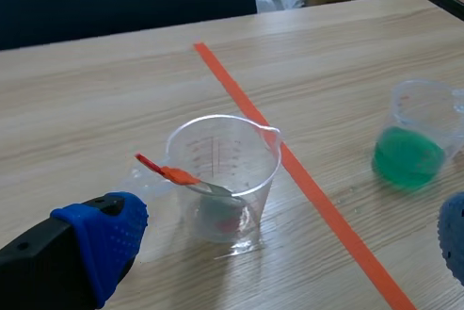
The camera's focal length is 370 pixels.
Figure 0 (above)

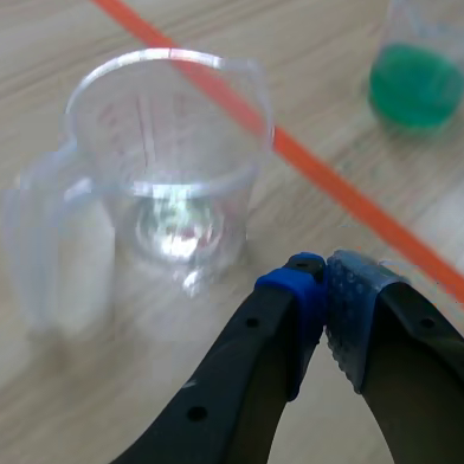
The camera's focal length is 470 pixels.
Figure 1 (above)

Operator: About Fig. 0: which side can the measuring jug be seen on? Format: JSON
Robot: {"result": "right"}
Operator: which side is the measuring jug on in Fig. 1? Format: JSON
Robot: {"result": "left"}
